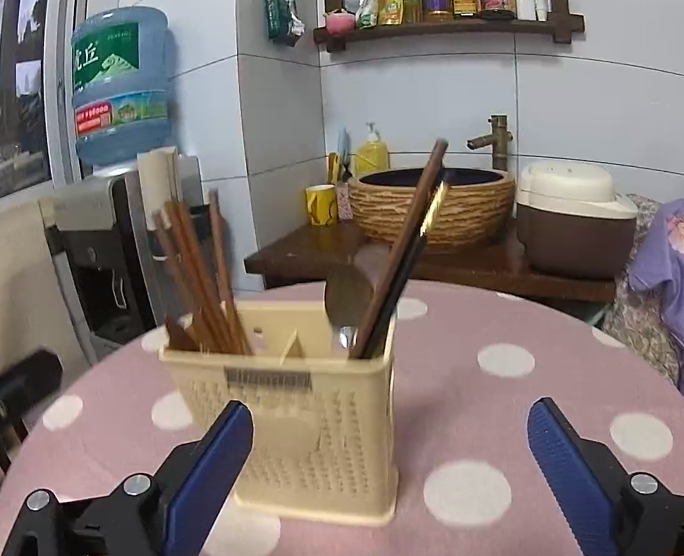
**Find the real distance, not the image one, between the spot at (409, 377) and the spot at (248, 192). (Unit: mm) Tell me briefly.**
They're about 652 millimeters apart.

**Find the real distance, not the image one, between the spot at (168, 399) and the spot at (565, 466). (Unit: mm) Tell me briefly.**
They're about 447 millimeters apart.

**Find the real distance, not the image one, between the spot at (459, 116) and the spot at (287, 89). (Unit: mm) Tell me briefly.**
They're about 485 millimeters apart.

**distance camera the spot at (459, 116)
(Unit: mm) Tell me briefly.**
1009 millimeters.

**Which sits closer to the camera, the spot at (248, 192) or the spot at (168, 399), in this frame? Tell me briefly.**
The spot at (168, 399), I think.

**Find the depth of the spot at (287, 89). (Unit: mm) Tell me briefly.**
987 millimeters, roughly.

**the depth at the spot at (565, 466) (mm)? Tell me briefly.**
Somewhere near 76 millimeters.

**whats closer to the camera the spot at (409, 377) or the spot at (313, 340)
Tell me briefly.**
Pretty sure it's the spot at (313, 340).

